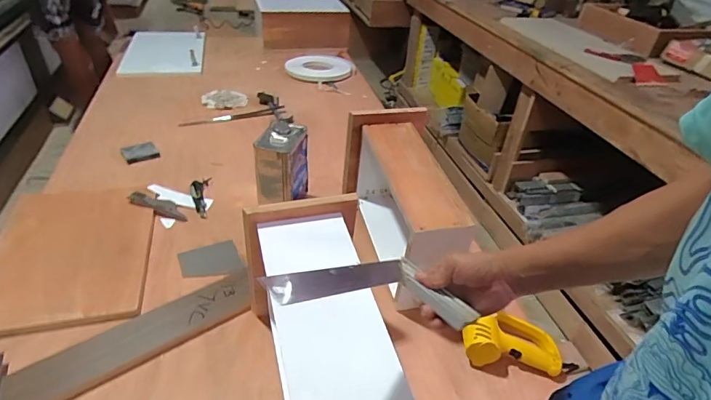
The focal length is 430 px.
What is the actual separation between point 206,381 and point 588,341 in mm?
1148

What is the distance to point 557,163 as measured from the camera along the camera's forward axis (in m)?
1.736

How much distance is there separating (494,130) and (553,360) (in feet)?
3.877

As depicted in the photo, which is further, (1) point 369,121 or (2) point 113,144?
(2) point 113,144

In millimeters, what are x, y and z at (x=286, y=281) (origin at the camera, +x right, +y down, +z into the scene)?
(-74, 86, 460)

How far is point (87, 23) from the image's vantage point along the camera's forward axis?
2.056 meters

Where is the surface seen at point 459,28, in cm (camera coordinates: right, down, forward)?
(42.4, -70.1, 177.3)

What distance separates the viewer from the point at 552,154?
175.0cm

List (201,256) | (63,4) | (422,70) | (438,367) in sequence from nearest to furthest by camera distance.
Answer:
(438,367) → (201,256) → (63,4) → (422,70)

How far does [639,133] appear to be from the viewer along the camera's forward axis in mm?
1101

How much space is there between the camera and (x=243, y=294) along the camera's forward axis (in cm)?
100.6

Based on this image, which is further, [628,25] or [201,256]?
[628,25]

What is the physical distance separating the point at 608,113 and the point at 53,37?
2.196m

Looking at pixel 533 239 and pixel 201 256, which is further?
pixel 533 239

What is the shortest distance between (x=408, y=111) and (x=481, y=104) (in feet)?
2.873

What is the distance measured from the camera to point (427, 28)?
234.4 cm

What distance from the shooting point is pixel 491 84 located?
1.845 metres

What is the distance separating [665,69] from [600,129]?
40.0 cm

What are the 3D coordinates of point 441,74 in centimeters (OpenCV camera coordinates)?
(46.6, -67.8, 234.2)

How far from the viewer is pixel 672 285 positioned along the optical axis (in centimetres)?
32.9

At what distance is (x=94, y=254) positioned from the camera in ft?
4.219

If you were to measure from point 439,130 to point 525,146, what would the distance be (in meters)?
0.551

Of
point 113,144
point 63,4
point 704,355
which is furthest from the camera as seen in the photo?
point 63,4
